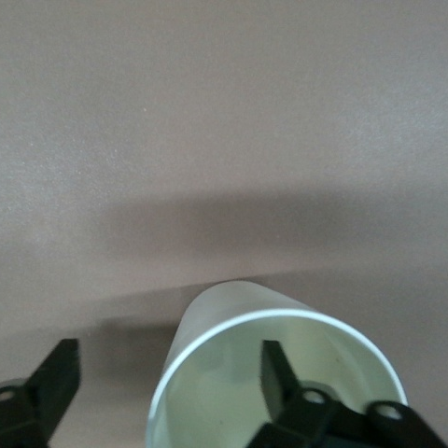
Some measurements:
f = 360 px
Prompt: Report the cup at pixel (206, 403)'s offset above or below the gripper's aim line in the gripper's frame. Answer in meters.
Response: down: 0.025 m

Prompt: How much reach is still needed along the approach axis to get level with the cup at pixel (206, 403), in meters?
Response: around 0.010 m

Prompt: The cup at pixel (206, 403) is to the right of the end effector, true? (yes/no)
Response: yes

